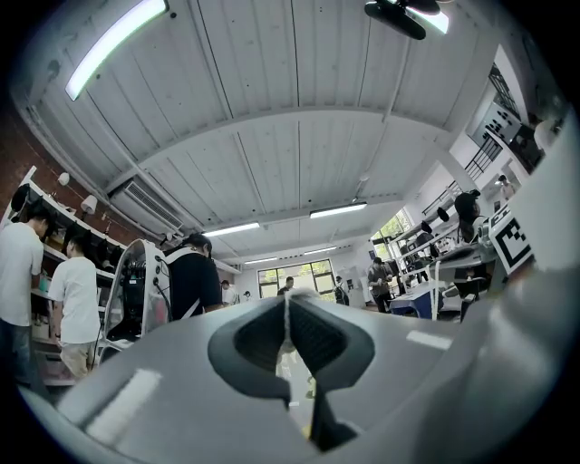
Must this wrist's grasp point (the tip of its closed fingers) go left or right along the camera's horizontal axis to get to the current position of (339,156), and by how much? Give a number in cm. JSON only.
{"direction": "right", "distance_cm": 80.0}

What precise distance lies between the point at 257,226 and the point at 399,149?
297.5cm

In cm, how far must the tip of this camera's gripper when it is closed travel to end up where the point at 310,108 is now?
171.5

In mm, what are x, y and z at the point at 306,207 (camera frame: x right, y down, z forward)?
(432, -492, 3007)

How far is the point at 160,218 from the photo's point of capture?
6.396 feet

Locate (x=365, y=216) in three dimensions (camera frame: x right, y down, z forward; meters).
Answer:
(2.367, -0.391, 3.794)

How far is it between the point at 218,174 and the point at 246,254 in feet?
10.89

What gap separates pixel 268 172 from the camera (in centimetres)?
201.5

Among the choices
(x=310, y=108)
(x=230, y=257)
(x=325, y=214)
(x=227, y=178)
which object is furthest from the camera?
(x=230, y=257)

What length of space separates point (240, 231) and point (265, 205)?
1.23 m

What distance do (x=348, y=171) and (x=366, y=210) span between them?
5.893 ft

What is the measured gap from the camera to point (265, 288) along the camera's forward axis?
15.746ft

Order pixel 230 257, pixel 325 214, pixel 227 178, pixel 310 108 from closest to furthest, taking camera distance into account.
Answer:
pixel 310 108
pixel 227 178
pixel 325 214
pixel 230 257

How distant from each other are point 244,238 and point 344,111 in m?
3.71

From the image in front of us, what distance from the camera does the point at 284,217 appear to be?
9.625ft

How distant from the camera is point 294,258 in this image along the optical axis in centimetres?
520.9

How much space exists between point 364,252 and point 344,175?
4254mm

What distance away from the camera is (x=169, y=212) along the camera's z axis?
78.72 inches

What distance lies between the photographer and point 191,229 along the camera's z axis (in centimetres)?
288.3

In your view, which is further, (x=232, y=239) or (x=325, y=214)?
(x=232, y=239)

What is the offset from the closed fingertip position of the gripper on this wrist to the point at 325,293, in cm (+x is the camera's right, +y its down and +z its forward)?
(146.5, 241.6, 474.7)

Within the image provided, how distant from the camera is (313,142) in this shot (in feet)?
5.44

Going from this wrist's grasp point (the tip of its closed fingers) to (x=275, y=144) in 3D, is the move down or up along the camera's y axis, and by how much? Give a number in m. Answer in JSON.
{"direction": "up", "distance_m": 1.162}

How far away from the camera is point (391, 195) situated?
3.03m

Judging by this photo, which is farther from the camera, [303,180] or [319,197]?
[319,197]

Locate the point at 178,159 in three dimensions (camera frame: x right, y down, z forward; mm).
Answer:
(-1489, -952, 1468)

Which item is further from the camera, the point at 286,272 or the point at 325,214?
the point at 286,272
